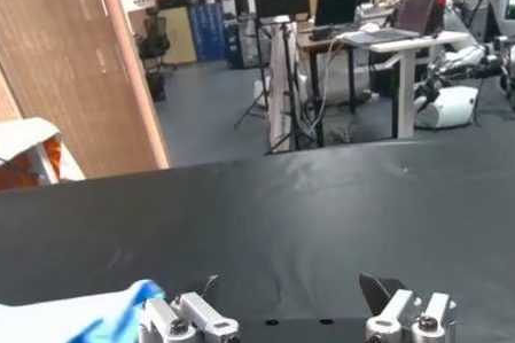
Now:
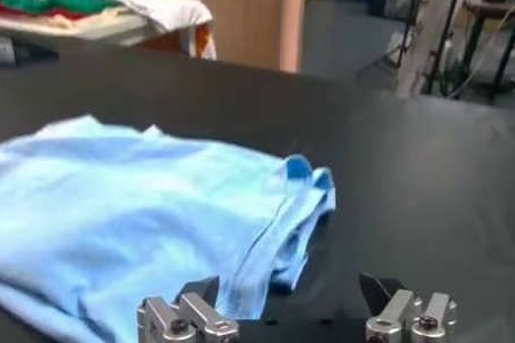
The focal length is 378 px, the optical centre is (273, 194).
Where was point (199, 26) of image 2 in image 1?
[46, 142]
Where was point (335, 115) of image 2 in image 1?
[159, 210]
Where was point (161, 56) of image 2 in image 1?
out of view
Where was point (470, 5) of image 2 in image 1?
[301, 46]
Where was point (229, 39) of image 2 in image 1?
[92, 137]
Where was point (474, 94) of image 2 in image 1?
[338, 112]
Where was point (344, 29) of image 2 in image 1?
[212, 89]
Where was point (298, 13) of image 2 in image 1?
[145, 99]
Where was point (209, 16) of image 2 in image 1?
[55, 129]
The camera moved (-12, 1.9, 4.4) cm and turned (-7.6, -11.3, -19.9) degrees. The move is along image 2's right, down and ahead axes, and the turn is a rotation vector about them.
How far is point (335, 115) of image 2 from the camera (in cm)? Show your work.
Match in image 1: (159, 210)
Lens distortion: small
Corrected for the turn = (159, 210) rotated by (7.6, 11.3, 19.9) degrees = (245, 135)
Parallax in x = 245 - 335 = -90 px
Pixels from centre = 245 - 273 = -28 px
Depth = (focal length * move right - pixels from centre * move ahead) / parallax = (378 * (-12) - (-28) * 4.4) / (-90) = (-4536 - (-123.2)) / (-90) = -4412.8 / (-90) = 49.0 cm
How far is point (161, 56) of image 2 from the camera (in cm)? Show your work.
Match in image 1: out of view, so can't triangulate
Depth ~ 66.1 cm
